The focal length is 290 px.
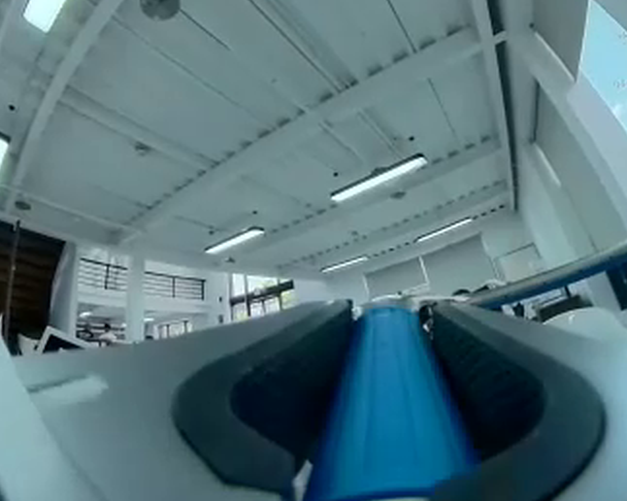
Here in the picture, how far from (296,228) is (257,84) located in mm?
2377

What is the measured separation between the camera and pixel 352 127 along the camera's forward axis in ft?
8.544

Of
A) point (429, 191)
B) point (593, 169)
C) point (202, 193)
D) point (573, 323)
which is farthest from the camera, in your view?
point (429, 191)

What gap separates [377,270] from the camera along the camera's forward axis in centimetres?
457.0

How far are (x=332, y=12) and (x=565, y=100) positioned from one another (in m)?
1.551

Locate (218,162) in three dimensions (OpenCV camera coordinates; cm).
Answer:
(-99.6, -84.8, 295.5)

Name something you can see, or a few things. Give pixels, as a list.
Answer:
- blade (571,276)

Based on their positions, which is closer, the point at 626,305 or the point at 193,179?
the point at 626,305

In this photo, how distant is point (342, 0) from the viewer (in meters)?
1.377

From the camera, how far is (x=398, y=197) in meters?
3.500

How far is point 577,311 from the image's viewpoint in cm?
192.7

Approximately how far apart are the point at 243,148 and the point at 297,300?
8.198 ft

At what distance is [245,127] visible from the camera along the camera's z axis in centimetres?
248.6

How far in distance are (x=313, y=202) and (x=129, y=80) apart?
8.493 ft

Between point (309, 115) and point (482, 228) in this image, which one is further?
point (482, 228)

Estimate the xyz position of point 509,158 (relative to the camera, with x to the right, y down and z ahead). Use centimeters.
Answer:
(236.2, -102.3, 291.1)

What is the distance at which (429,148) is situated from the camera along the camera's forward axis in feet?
10.156

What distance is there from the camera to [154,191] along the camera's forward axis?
3.367 meters
